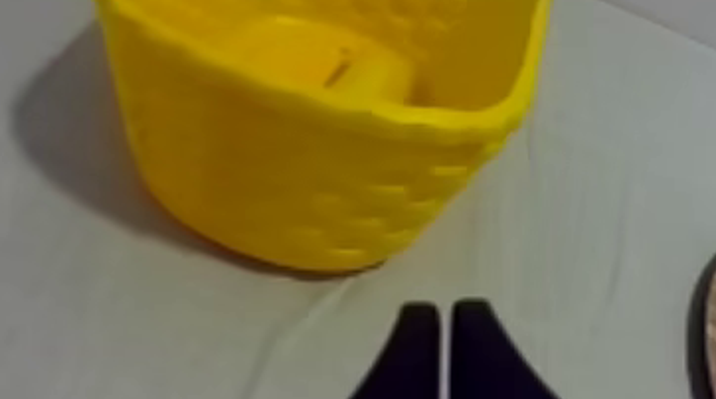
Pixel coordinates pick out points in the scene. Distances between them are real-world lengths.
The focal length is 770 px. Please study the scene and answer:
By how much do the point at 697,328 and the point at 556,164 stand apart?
0.143 metres

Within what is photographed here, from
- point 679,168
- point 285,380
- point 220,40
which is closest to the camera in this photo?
point 285,380

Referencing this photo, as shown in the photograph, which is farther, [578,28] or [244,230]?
[578,28]

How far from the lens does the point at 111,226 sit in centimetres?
36.4

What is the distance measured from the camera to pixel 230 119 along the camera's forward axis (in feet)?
0.952

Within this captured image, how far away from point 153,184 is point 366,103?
131mm

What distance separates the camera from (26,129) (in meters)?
0.390

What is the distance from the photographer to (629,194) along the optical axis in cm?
48.9

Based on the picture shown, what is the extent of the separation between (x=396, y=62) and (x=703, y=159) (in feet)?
0.821

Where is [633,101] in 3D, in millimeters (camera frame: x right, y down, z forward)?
(217, -78, 575)

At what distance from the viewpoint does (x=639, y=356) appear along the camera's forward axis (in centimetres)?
38.5

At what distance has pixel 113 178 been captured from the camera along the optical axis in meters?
0.384

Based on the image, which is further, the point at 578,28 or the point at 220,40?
the point at 578,28

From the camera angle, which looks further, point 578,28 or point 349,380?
point 578,28

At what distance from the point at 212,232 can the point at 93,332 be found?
0.238 ft

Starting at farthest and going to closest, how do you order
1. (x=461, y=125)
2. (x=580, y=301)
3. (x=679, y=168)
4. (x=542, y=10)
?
(x=679, y=168)
(x=580, y=301)
(x=542, y=10)
(x=461, y=125)

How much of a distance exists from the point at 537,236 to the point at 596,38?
274mm

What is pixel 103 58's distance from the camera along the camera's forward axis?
445mm

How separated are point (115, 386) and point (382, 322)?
130mm

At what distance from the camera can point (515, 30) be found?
377mm

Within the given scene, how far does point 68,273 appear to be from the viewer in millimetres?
336

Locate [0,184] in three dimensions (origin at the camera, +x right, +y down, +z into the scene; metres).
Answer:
(-0.183, -0.007, 0.361)

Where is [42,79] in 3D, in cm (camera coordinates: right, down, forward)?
(-18.6, -6.9, 41.8)
